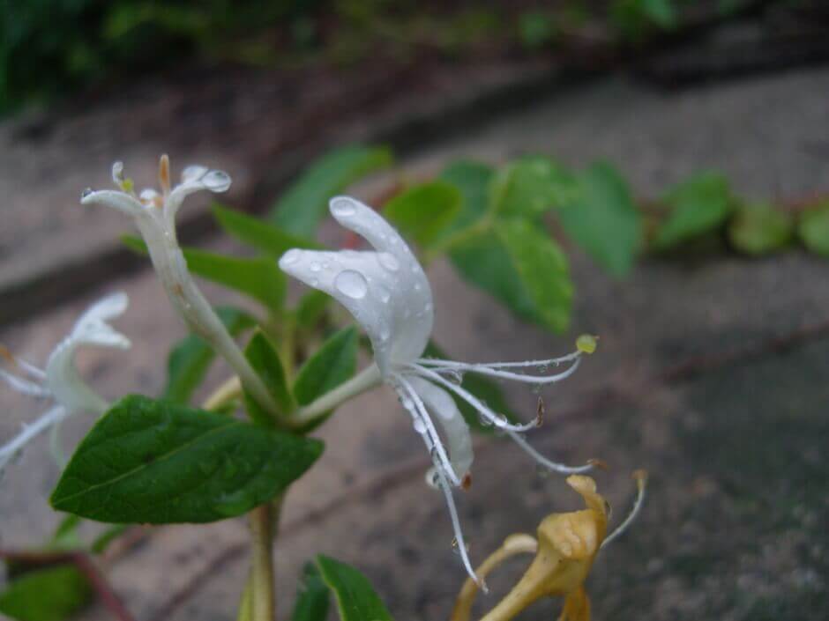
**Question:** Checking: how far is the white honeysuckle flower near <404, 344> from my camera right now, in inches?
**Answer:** It's 4.4 in away.

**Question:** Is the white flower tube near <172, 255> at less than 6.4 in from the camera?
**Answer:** yep

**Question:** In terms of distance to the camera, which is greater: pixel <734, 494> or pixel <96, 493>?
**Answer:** Pixel <734, 494>, I'd say.

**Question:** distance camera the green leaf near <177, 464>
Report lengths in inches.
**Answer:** Looks like 4.3 in.

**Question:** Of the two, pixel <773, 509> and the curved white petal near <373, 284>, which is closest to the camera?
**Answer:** The curved white petal near <373, 284>, I think.

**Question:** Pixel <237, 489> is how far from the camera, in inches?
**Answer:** 4.4 in or so.

